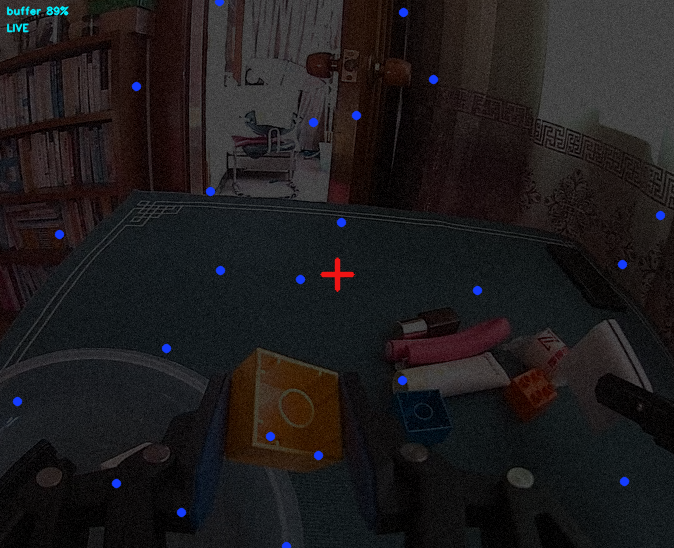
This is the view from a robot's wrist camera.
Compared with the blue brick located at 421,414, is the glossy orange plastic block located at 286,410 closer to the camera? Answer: Yes
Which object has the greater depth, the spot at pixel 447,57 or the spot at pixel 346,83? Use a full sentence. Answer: Comparing the spot at pixel 346,83 and the spot at pixel 447,57, the more distant object is the spot at pixel 447,57.
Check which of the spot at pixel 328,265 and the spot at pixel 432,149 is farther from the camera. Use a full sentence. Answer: Of the two, the spot at pixel 328,265 and the spot at pixel 432,149, the farther is the spot at pixel 432,149.
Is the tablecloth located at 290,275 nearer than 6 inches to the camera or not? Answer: No
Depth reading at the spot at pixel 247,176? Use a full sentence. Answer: From the viewpoint of this photo, the spot at pixel 247,176 is 123.9 inches away.
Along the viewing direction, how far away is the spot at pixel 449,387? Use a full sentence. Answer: In camera coordinates, the spot at pixel 449,387 has a depth of 9.1 inches.
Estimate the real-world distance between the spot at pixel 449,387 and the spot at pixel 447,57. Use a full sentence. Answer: The 3D distance between the spot at pixel 449,387 and the spot at pixel 447,57 comes to 25.5 inches.
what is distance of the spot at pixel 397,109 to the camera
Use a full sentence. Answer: Measured from the camera, the spot at pixel 397,109 is 33.8 inches away.
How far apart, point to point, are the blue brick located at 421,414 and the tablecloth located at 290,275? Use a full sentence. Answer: A string stretched from the blue brick located at 421,414 to the tablecloth located at 290,275 would measure 7.5 inches.
